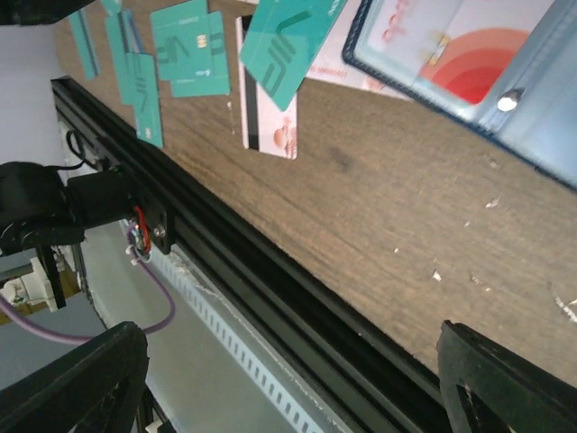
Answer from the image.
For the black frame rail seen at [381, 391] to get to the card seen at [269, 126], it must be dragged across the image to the left.
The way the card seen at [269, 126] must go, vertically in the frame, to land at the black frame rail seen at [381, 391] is down.
